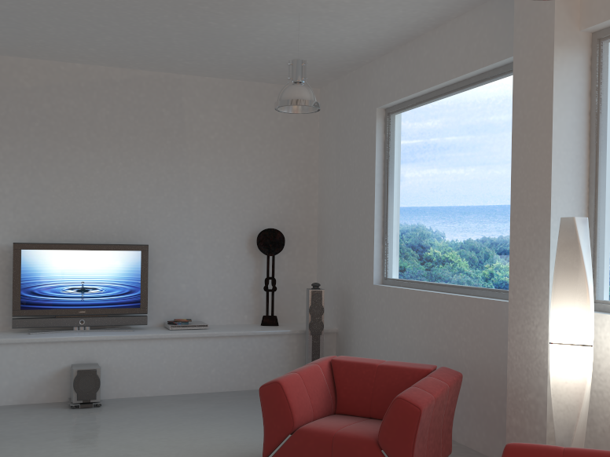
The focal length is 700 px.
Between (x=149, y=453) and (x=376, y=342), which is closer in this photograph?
(x=149, y=453)

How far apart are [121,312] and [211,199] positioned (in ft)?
5.38

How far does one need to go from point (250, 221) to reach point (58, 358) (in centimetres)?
265

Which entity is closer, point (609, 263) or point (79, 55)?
point (609, 263)

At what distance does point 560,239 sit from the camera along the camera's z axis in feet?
13.3

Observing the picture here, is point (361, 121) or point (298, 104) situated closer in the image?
point (298, 104)

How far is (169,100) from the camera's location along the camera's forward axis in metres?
7.87

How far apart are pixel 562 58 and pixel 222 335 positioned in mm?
4432

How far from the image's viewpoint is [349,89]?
777 cm

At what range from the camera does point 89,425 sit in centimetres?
594

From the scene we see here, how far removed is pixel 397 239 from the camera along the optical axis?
6.94 meters

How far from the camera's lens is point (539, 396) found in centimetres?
449

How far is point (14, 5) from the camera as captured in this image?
569 cm

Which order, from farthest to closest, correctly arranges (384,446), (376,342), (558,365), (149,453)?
(376,342) → (149,453) → (384,446) → (558,365)

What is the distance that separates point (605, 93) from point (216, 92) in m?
4.68

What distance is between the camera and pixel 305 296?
844 cm

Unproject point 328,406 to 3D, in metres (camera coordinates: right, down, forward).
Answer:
(0.17, 1.29, 5.00)

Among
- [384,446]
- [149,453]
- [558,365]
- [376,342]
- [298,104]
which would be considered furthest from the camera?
[376,342]

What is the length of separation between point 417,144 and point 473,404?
8.19 ft

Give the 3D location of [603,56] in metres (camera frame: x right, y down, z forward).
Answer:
(1.91, -1.10, 4.53)

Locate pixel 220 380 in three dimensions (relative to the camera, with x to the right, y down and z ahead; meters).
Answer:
(-0.91, 1.63, 7.42)

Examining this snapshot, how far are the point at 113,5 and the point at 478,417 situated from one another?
438cm

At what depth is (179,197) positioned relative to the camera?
7.90 m
